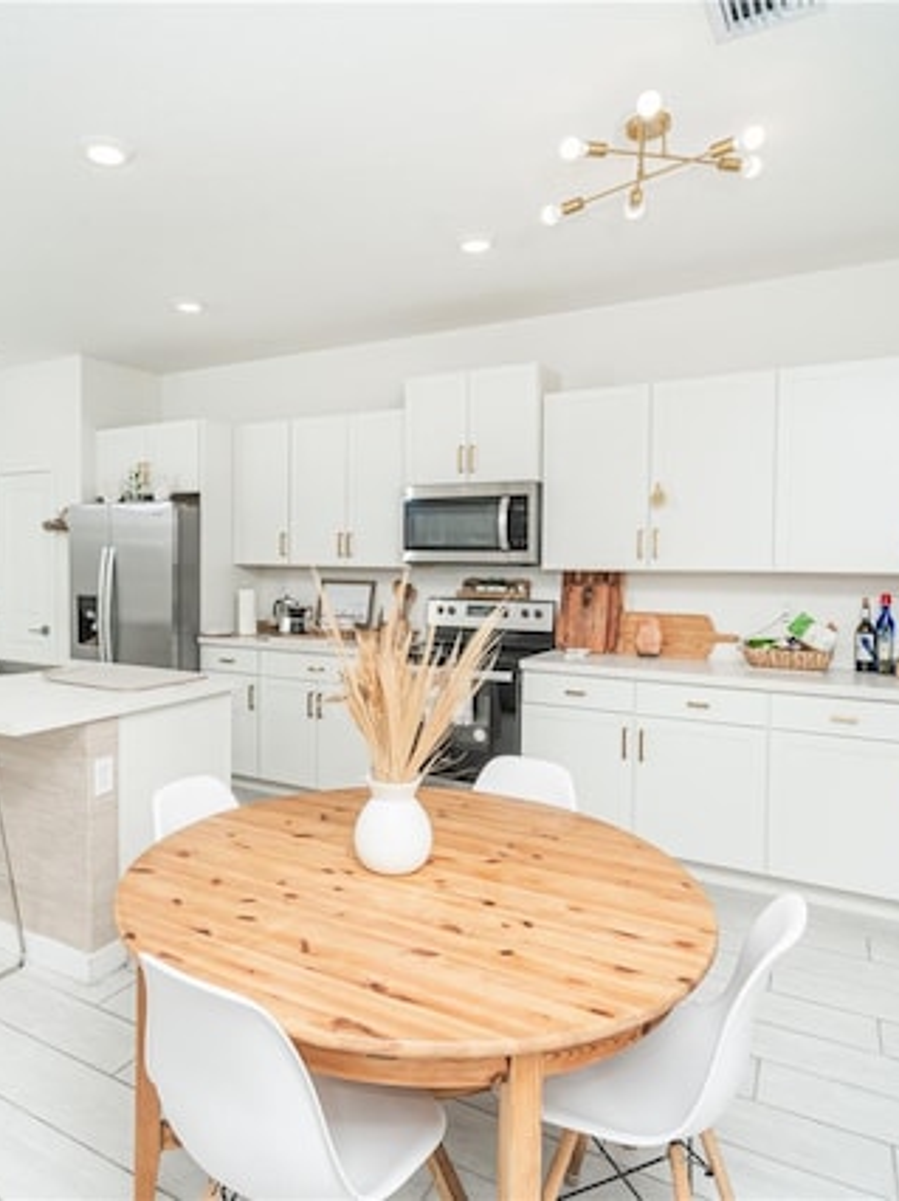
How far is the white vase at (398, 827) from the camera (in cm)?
170.2
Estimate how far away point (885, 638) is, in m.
3.463
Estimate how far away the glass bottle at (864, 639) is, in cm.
347.1
